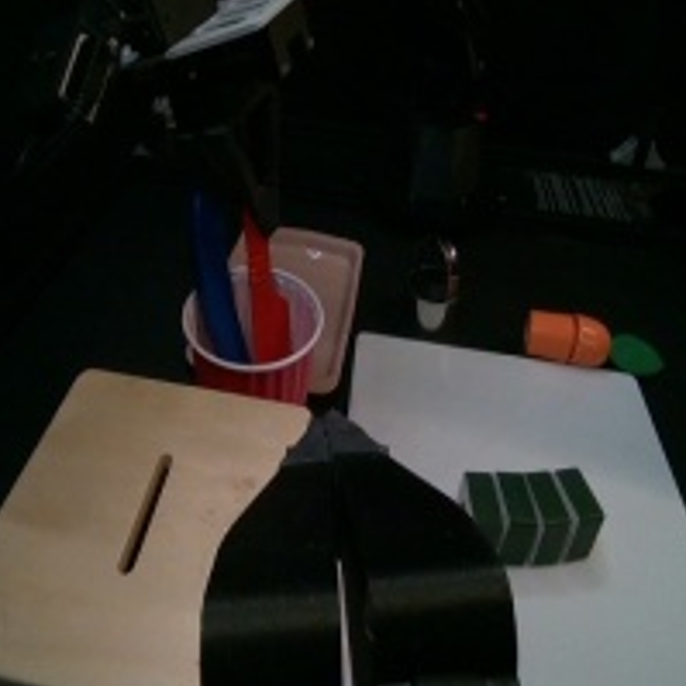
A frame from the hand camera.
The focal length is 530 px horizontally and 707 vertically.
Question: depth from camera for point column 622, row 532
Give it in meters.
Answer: Roughly 0.413 meters.

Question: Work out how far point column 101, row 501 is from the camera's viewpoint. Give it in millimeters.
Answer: Somewhere near 261 millimeters.

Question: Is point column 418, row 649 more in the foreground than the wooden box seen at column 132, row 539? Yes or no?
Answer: Yes.

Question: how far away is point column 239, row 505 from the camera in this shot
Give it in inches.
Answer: Depth: 10.3 inches.

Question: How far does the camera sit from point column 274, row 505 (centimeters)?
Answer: About 9.6 centimeters.

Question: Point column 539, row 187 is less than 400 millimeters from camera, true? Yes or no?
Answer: No.

